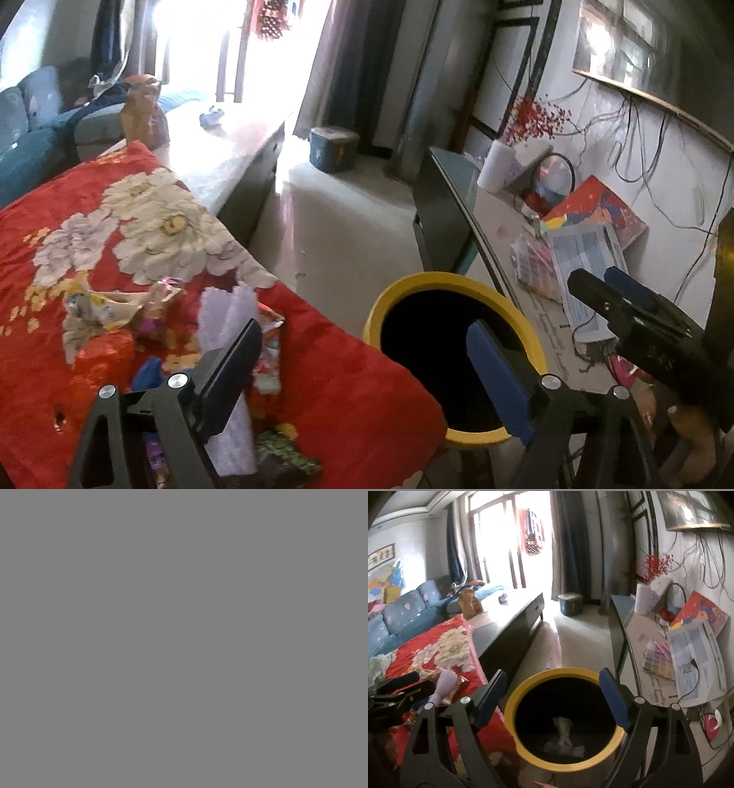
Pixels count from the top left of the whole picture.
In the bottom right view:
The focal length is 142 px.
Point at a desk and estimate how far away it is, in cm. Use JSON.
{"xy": [637, 633], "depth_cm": 61.2}
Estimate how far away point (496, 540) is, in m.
2.05
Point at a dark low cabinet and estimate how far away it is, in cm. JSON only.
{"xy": [514, 630], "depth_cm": 98.1}
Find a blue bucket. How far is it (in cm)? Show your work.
Location: (570, 604)
Opposite edges: (559, 606), (582, 602)
Size in pixels = √((582 - 559)² + (606 - 602)²) = 23 px
True size ≈ 30.7 cm
Distance = focal length × true size / size in pixels = 142 × 30.7 / 23 = 189.5 cm
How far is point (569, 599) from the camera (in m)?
1.71
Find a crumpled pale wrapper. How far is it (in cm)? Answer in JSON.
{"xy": [562, 740], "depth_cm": 36.5}
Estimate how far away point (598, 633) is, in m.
1.43
